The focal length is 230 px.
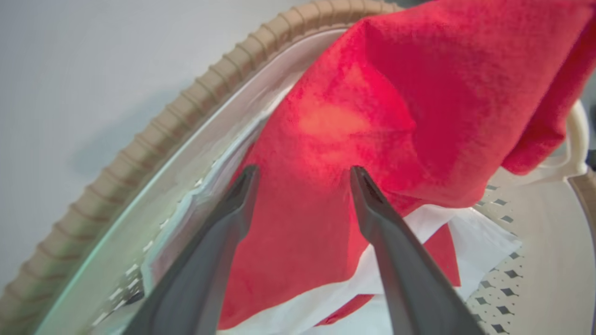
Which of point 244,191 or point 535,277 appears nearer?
point 244,191

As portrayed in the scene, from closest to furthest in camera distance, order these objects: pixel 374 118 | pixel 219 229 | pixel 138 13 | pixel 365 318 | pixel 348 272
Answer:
pixel 219 229, pixel 374 118, pixel 348 272, pixel 365 318, pixel 138 13

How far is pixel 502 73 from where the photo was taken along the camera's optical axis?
80 mm

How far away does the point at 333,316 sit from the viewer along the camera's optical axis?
0.520 feet

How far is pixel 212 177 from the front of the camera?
4.23 inches

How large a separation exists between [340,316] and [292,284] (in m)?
0.060

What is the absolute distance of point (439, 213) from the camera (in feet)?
0.560

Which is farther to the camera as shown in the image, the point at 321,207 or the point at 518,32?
the point at 321,207

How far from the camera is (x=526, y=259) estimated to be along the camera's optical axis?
0.500ft

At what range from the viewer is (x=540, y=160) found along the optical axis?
99 mm

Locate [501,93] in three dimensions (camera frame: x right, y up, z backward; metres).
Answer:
(0.077, 0.025, -0.083)

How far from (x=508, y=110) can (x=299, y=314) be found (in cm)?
14.8

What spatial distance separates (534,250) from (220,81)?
0.733 feet

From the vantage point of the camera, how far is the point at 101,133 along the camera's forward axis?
0.204m

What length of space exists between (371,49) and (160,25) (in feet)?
0.794

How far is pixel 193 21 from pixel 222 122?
8.80 inches

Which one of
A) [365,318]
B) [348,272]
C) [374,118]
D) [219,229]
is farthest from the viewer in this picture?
[365,318]

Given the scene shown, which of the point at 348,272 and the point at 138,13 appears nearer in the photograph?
the point at 348,272

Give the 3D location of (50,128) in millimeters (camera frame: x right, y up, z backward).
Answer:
(-226, 28, -194)

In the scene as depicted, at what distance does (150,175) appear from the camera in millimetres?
71

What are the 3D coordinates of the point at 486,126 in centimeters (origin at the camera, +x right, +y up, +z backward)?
(7.8, 1.4, -9.2)

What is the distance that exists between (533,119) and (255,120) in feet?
0.400

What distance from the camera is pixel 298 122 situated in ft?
0.352
